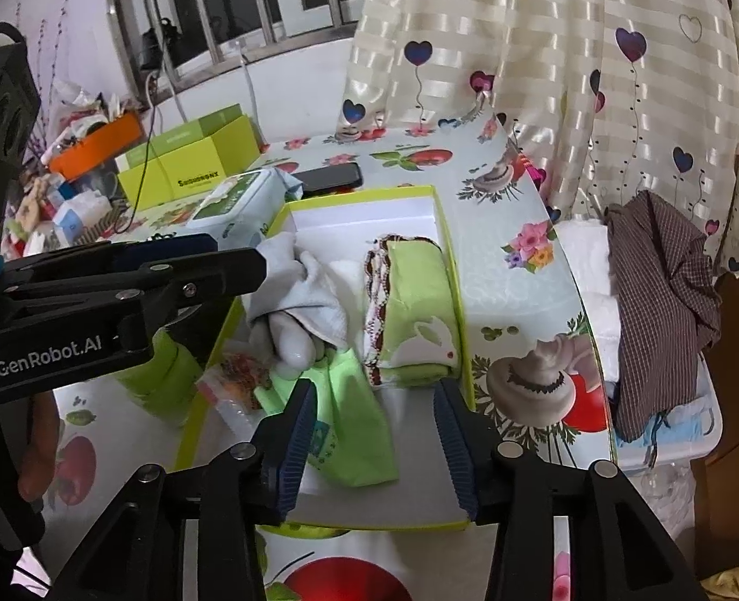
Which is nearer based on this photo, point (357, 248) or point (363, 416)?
point (363, 416)

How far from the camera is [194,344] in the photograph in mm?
211

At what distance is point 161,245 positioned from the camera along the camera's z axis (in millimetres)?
143

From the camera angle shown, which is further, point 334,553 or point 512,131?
point 512,131

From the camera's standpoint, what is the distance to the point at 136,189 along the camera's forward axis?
51.5 cm

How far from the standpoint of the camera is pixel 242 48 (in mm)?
508

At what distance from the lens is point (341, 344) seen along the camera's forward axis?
172 millimetres

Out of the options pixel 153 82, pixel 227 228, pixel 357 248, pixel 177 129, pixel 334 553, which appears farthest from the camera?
pixel 153 82

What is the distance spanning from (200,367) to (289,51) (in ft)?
1.930

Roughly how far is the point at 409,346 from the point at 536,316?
4.02 inches

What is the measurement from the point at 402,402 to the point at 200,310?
14.8 cm

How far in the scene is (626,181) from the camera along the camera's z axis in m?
0.487

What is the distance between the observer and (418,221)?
0.316 meters

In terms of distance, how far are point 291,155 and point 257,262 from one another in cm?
50.5

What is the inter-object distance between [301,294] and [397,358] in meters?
0.059

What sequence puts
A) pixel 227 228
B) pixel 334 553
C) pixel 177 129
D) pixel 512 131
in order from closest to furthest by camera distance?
pixel 334 553
pixel 227 228
pixel 177 129
pixel 512 131

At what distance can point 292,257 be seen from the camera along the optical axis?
18.3cm

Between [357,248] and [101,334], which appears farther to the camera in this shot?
[357,248]

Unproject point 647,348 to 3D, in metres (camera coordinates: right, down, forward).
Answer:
(0.379, 0.065, 0.329)

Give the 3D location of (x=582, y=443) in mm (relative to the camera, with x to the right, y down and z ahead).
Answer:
(115, 77, 140)

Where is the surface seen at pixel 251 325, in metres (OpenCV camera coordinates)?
(-0.061, 0.013, 0.164)

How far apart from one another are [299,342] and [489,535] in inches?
5.29

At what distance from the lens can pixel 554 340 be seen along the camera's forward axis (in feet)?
0.619
